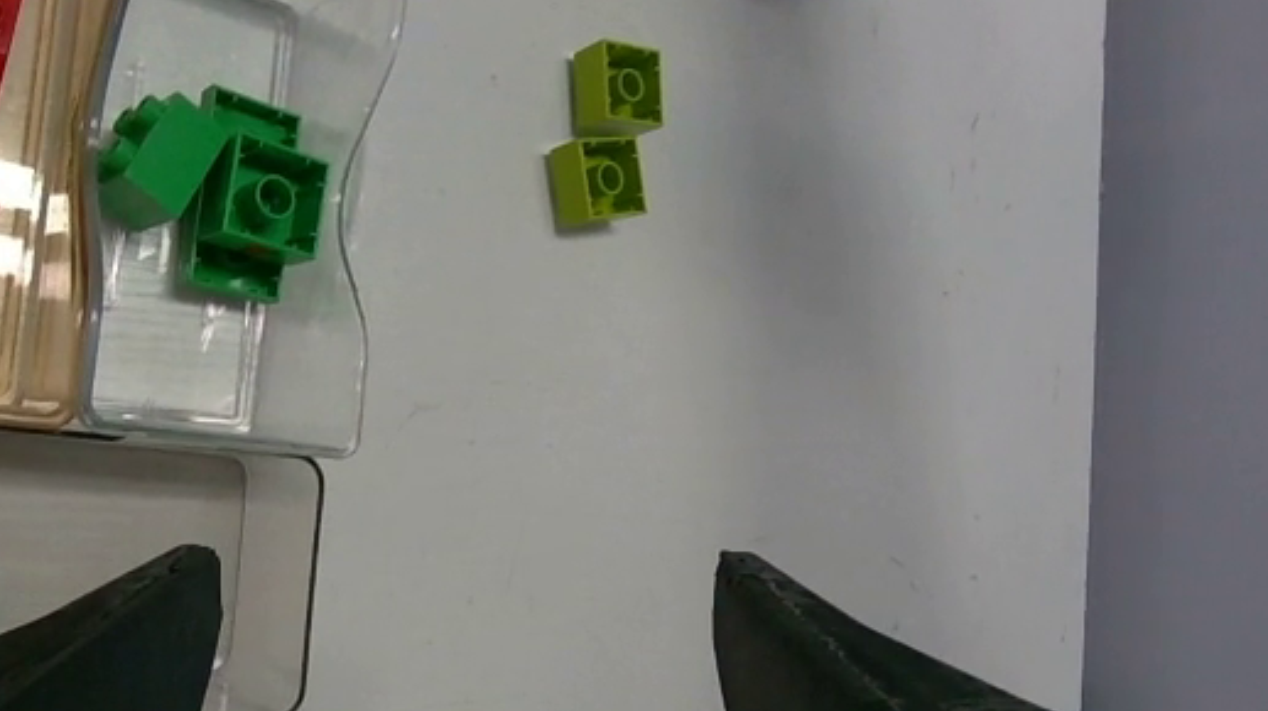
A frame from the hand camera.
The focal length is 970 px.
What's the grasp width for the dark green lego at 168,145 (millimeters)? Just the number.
25
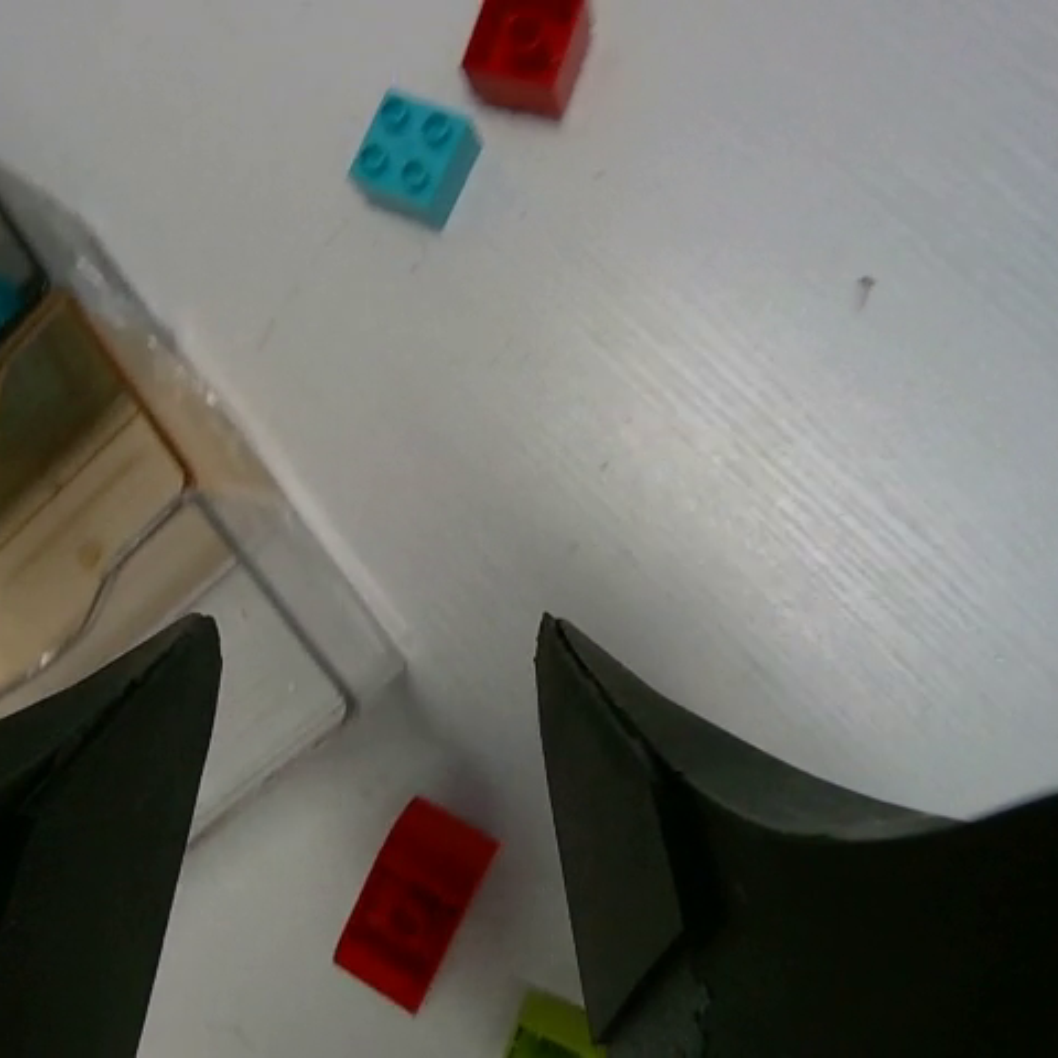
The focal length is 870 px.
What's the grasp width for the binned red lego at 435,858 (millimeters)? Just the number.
32
